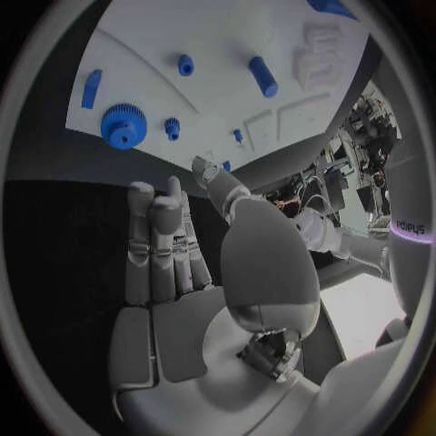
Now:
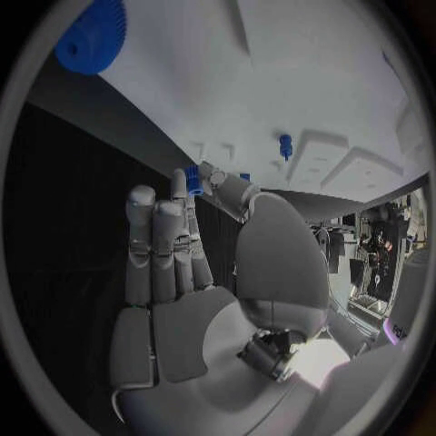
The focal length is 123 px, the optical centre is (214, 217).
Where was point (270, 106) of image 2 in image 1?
[220, 123]
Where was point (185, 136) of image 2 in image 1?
[182, 158]
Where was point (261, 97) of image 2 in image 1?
[214, 122]
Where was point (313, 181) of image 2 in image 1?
[270, 141]
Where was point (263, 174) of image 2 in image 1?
[237, 156]
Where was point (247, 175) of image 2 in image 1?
[227, 163]
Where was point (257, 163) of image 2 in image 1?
[229, 151]
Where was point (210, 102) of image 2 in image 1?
[191, 136]
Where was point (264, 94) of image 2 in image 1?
[215, 120]
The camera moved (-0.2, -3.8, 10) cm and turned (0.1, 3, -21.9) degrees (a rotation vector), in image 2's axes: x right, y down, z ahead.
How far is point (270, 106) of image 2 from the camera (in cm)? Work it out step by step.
Match in image 1: (220, 123)
Lens distortion: too large to triangulate
Depth by eye: about 8.3 cm
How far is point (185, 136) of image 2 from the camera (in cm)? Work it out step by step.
Match in image 1: (182, 158)
Lens distortion: too large to triangulate
Depth by eye: about 14.4 cm
